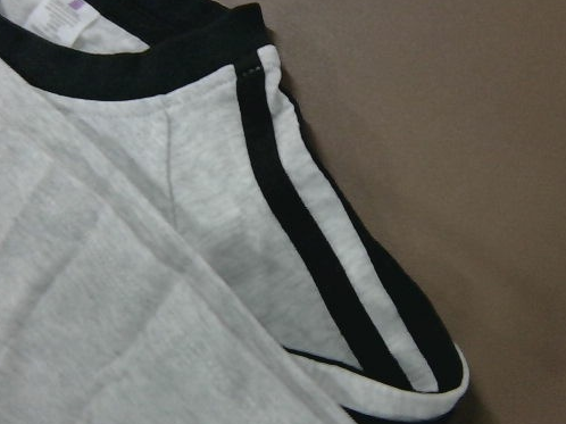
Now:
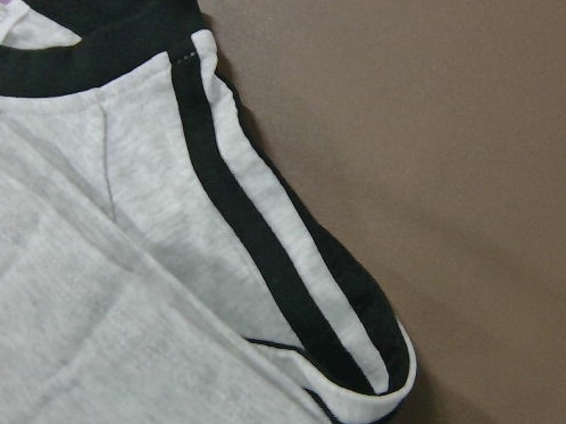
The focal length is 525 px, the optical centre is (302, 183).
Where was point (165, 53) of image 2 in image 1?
[231, 66]
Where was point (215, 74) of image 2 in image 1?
[278, 88]
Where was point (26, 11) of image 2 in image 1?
[96, 17]
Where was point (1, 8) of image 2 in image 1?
[72, 13]
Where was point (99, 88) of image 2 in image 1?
[165, 94]
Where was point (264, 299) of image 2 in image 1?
[315, 304]
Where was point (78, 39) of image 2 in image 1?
[146, 47]
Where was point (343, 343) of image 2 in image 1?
[390, 350]
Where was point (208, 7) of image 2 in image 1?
[271, 22]
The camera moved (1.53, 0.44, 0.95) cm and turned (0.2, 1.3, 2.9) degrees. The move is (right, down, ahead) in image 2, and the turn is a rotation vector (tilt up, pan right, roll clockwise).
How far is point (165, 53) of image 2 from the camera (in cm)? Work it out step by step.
In image 1: (231, 66)
Lens distortion: small
Without the rotation = (231, 66) rotated by (-0.2, -1.3, -2.9) degrees = (213, 72)
Shift in x = 213 - 165 = 48 px
Pixels from centre = 213 - 302 = -89 px
Depth = (focal length * move right - pixels from centre * move ahead) / shift = (525 * 1.53 - (-89) * 0.95) / 48 = (803.25 - (-84.55)) / 48 = 887.8 / 48 = 18.5 cm
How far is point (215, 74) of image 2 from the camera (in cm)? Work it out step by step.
In image 1: (278, 88)
Lens distortion: small
Without the rotation = (278, 88) rotated by (-0.2, -1.3, -2.9) degrees = (261, 91)
Shift in x = 261 - 215 = 46 px
Pixels from centre = 261 - 302 = -41 px
Depth = (focal length * move right - pixels from centre * move ahead) / shift = (525 * 1.53 - (-41) * 0.95) / 46 = (803.25 - (-38.95)) / 46 = 842.2 / 46 = 18.3 cm
